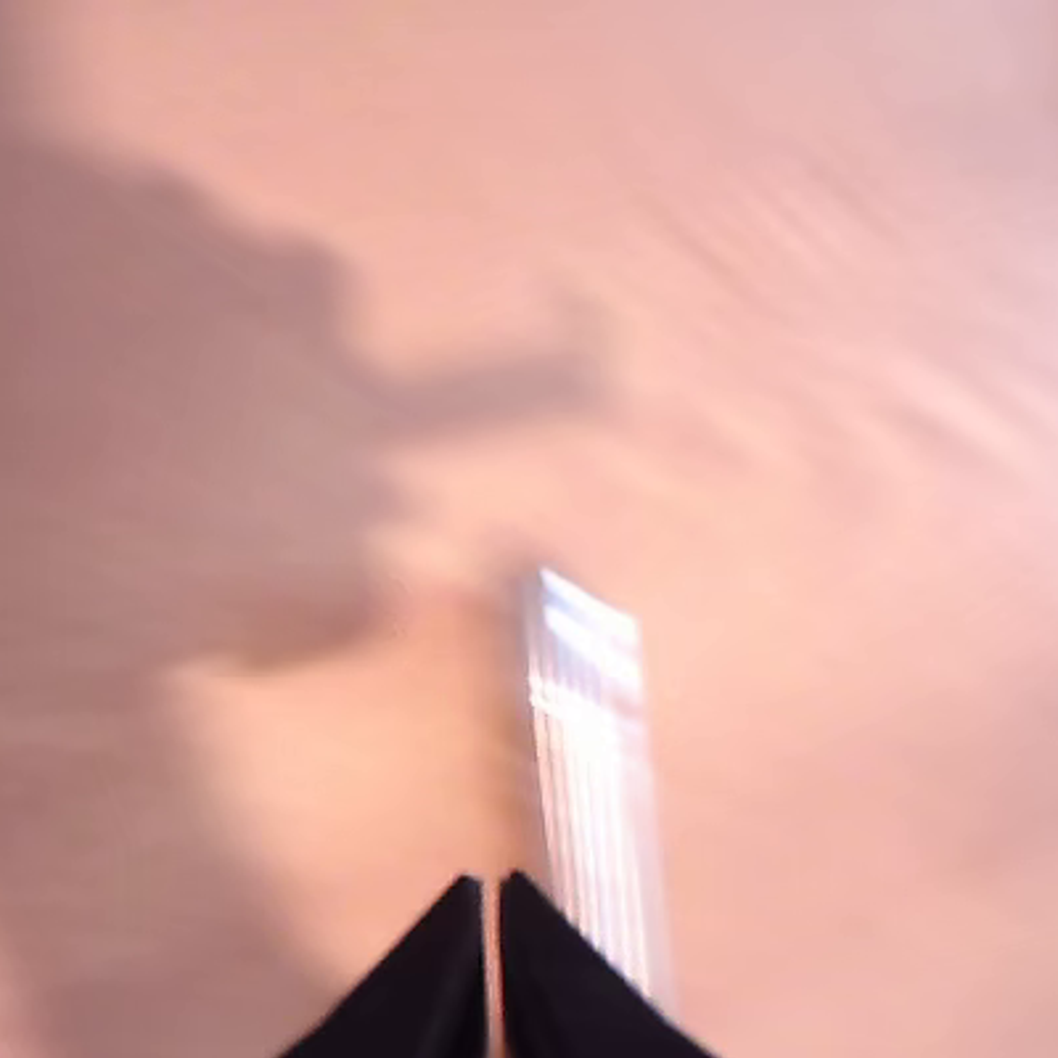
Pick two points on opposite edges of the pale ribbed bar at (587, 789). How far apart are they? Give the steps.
Physical span ≈ 2.7 cm
Endpoints: (531, 795), (655, 782)
Apparent span = √((655 - 531)² + (795 - 782)²) = 125 px
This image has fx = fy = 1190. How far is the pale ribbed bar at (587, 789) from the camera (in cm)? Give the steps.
Depth = focal length × physical span / apparent span = 1190 × 2.7 / 125 = 25.7 cm
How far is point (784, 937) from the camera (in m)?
0.262
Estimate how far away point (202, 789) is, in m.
0.230
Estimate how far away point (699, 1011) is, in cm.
26.0
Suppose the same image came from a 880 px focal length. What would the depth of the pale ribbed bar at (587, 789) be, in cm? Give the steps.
Depth = focal length × physical span / apparent span = 880 × 2.7 / 125 = 19.0 cm
